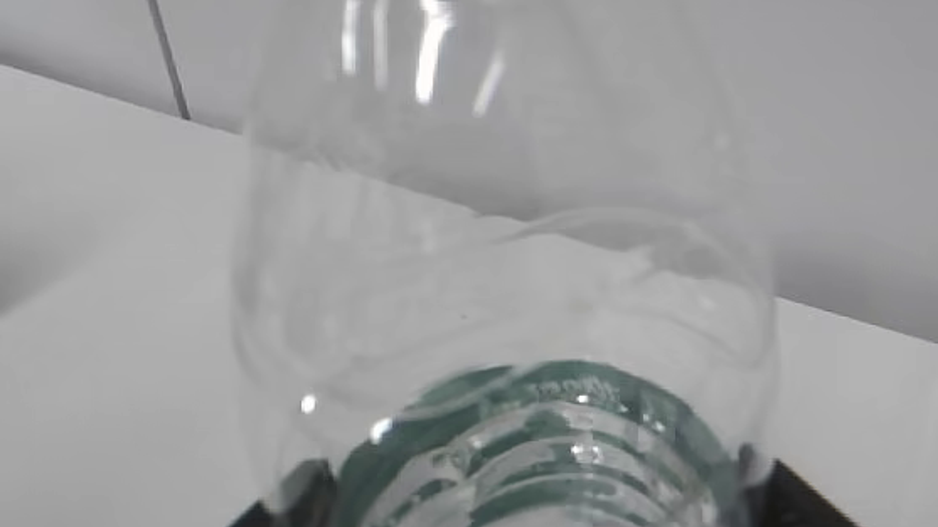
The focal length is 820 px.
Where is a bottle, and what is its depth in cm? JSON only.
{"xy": [502, 302], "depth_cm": 32.1}
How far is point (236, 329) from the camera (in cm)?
32.6
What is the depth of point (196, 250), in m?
0.366
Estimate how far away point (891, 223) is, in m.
0.306
